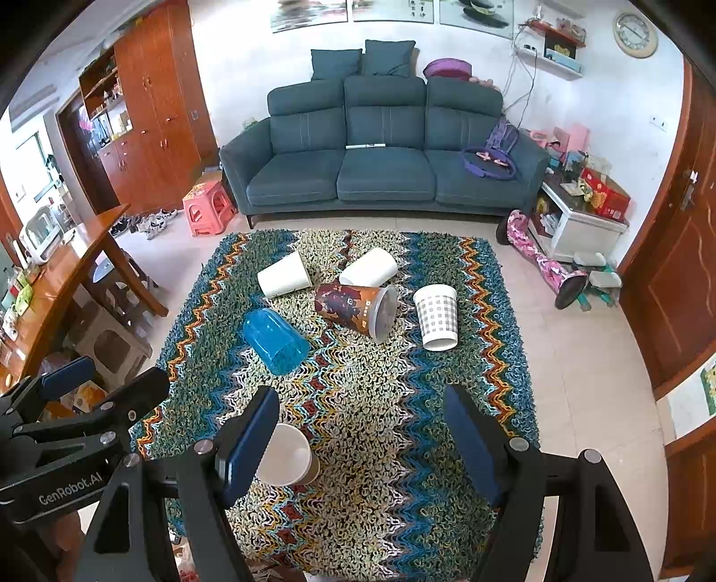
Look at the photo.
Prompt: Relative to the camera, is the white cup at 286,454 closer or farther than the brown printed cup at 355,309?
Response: closer

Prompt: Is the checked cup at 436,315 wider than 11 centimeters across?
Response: no

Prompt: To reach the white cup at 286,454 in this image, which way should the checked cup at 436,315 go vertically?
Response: down

